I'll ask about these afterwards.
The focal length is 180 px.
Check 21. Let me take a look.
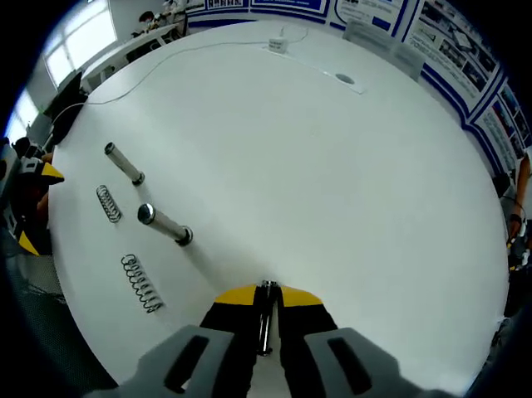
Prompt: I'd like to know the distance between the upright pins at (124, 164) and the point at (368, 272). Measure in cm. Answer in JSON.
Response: {"estimate_cm": 24.1}

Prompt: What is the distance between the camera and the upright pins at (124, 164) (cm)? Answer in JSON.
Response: {"estimate_cm": 11.7}

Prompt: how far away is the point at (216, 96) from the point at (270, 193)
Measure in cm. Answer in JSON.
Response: {"estimate_cm": 16.7}

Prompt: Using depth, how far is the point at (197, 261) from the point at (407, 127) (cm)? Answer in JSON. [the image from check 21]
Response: {"estimate_cm": 37.1}

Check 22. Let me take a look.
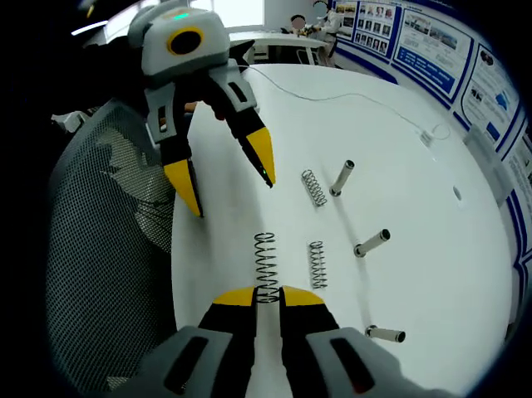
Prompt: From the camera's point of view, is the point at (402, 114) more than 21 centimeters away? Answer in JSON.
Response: {"estimate": true}

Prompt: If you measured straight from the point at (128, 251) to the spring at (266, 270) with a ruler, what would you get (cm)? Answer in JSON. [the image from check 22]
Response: {"estimate_cm": 16.8}

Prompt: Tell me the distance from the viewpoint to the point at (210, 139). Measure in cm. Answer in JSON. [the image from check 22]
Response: {"estimate_cm": 28.7}

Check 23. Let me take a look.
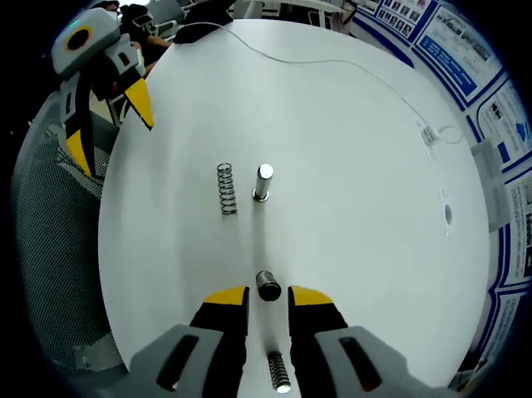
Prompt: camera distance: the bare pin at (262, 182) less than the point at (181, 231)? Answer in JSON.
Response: {"estimate": true}

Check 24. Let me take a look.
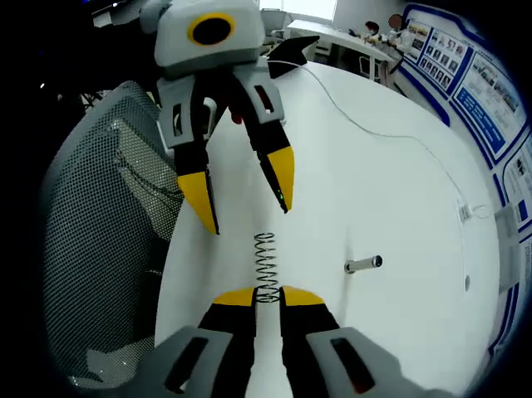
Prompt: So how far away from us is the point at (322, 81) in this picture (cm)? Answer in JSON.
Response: {"estimate_cm": 38.7}

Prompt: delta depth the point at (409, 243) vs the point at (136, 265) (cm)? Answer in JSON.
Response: {"estimate_cm": 4.3}

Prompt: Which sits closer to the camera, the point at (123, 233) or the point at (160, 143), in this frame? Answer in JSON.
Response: {"estimate": "point at (123, 233)"}

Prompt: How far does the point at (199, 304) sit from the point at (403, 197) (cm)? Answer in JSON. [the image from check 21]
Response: {"estimate_cm": 23.3}

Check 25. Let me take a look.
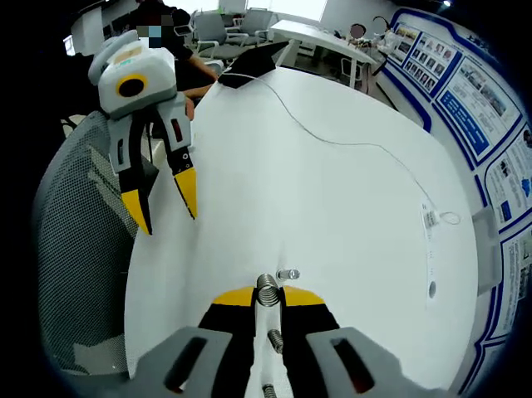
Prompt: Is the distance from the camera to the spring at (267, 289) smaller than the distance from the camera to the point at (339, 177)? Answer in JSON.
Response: {"estimate": true}

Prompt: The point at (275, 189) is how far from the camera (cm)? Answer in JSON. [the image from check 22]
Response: {"estimate_cm": 23.3}

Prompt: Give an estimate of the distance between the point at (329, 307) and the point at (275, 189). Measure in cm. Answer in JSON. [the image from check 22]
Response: {"estimate_cm": 16.2}

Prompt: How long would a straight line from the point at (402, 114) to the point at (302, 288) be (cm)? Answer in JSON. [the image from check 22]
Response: {"estimate_cm": 60.9}

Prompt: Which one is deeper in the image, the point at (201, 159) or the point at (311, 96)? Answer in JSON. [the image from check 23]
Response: {"estimate": "point at (311, 96)"}

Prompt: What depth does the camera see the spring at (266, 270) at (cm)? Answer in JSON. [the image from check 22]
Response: {"estimate_cm": 18.1}

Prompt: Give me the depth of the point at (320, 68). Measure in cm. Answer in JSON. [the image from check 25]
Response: {"estimate_cm": 215.6}

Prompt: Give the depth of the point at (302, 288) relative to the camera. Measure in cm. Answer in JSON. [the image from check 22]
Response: {"estimate_cm": 17.1}

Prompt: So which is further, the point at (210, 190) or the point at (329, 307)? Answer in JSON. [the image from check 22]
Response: {"estimate": "point at (210, 190)"}

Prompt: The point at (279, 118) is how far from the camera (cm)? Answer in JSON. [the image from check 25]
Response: {"estimate_cm": 34.9}

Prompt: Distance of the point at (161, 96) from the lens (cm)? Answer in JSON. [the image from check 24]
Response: {"estimate_cm": 9.4}

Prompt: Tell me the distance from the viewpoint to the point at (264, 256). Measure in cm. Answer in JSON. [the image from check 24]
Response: {"estimate_cm": 19.2}

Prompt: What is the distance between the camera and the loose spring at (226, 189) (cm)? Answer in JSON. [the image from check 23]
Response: {"estimate_cm": 17.9}

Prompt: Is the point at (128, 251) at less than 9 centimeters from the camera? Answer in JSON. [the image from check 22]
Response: {"estimate": false}

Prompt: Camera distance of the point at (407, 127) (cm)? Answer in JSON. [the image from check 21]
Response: {"estimate_cm": 22.2}

